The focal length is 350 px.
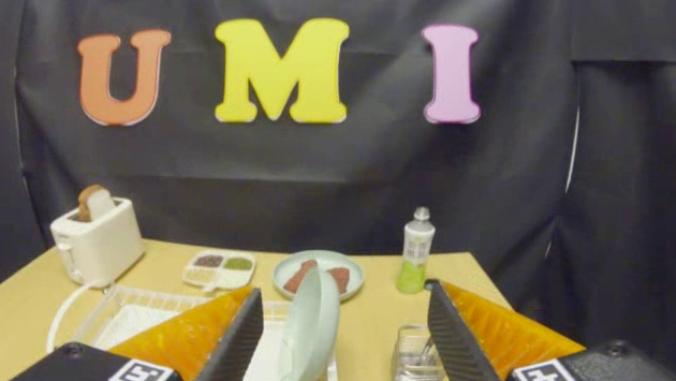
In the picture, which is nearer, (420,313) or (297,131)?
(420,313)

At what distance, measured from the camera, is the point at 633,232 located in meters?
0.637

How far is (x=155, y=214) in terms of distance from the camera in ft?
2.989

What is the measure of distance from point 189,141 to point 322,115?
36.3cm

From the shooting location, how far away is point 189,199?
2.969ft

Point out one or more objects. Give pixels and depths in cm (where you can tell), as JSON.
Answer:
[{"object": "white toaster", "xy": [97, 240], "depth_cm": 57.6}, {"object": "bottle", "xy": [417, 250], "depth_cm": 67.4}, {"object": "small clear basket", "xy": [417, 364]}, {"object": "pale green plate", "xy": [309, 328]}, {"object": "small divided dish", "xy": [220, 269], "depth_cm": 74.9}]

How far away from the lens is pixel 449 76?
32.93 inches

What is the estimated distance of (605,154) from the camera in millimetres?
746

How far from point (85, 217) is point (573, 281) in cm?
132.7

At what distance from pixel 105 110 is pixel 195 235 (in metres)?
0.492

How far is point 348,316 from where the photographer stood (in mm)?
618

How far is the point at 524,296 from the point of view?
42.95 inches

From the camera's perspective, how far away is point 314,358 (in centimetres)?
35.8

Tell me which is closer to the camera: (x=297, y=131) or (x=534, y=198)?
(x=297, y=131)

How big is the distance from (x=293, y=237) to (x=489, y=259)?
24.70 inches

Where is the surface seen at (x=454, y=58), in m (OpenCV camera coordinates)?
(0.310, -0.397, 0.819)

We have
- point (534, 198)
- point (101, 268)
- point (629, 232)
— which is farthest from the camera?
point (534, 198)

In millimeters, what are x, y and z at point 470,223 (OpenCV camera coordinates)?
(396, 122, 989)
